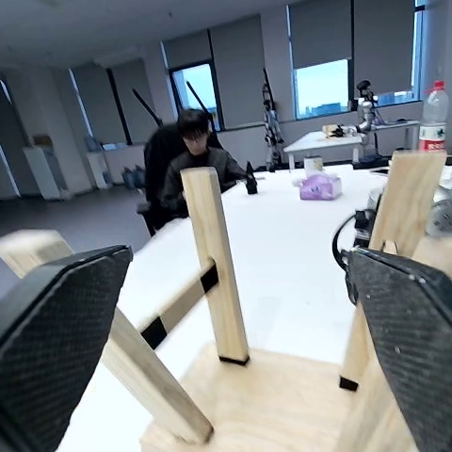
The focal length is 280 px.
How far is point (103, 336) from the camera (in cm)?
8.1
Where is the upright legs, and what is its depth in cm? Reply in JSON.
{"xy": [221, 306], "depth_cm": 31.0}
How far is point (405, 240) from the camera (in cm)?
23.7
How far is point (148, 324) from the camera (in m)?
0.23
